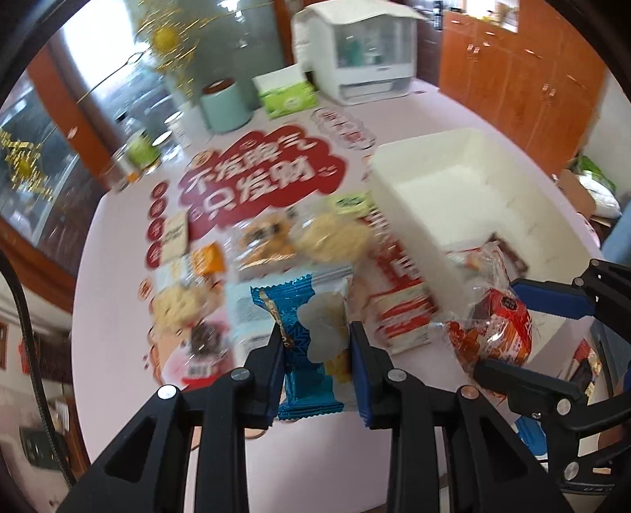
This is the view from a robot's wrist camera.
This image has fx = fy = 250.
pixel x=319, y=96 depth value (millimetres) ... 586
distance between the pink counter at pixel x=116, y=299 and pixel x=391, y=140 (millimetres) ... 622
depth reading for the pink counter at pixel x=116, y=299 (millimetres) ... 340
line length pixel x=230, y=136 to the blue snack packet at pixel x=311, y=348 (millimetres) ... 597
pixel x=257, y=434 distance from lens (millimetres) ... 219
